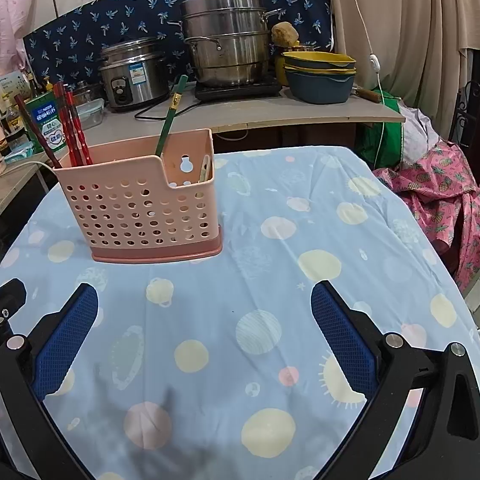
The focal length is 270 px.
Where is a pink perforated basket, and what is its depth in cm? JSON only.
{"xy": [135, 211], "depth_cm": 29.4}
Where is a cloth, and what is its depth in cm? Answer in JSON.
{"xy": [432, 193], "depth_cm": 61.0}
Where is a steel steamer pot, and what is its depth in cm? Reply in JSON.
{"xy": [225, 30], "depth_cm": 65.2}
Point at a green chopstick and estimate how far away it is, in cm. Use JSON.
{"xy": [182, 78], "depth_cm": 26.5}
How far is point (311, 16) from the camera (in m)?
0.795
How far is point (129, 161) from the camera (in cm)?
25.5
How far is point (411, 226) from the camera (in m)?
0.310
